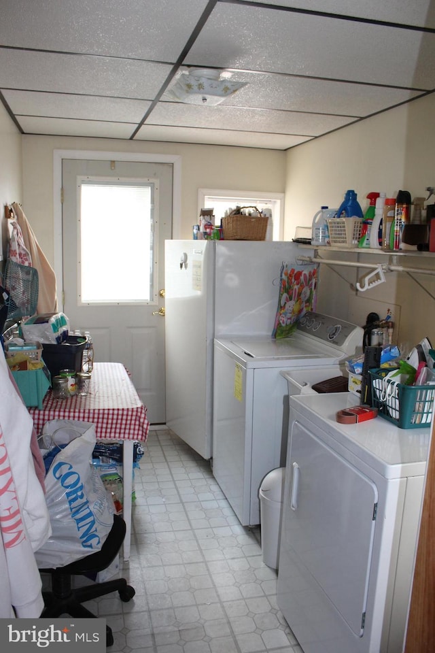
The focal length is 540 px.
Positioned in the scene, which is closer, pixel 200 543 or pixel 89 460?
pixel 89 460

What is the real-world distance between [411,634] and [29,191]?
12.0 ft

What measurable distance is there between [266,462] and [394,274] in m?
1.20

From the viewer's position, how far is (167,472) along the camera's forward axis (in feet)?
11.8

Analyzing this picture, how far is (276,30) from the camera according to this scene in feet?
6.13

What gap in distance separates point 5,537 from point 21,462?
0.56ft

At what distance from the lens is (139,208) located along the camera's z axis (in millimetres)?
4160

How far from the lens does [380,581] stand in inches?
60.6

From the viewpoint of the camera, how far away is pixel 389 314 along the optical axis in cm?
285

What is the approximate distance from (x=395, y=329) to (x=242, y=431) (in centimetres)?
97

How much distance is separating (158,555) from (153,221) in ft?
8.11

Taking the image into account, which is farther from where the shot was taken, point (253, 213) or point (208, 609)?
point (253, 213)

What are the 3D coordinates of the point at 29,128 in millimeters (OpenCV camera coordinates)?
(-1290, -1355, 3693)

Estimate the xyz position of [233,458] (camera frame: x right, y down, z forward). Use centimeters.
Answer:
(9, 74, 301)

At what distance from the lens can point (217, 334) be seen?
11.0 ft

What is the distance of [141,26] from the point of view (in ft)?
6.20

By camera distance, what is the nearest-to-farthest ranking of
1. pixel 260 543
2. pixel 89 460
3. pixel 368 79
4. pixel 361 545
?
1. pixel 361 545
2. pixel 89 460
3. pixel 368 79
4. pixel 260 543

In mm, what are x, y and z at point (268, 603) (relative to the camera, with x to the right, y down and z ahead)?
(223, 1215, 2365)

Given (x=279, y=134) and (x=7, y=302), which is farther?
(x=279, y=134)

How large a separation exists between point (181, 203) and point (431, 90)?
2110 mm

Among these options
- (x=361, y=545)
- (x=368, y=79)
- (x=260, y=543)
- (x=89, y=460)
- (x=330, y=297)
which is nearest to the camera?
(x=361, y=545)

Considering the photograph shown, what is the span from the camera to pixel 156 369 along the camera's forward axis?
14.2ft

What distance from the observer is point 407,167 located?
2.73m
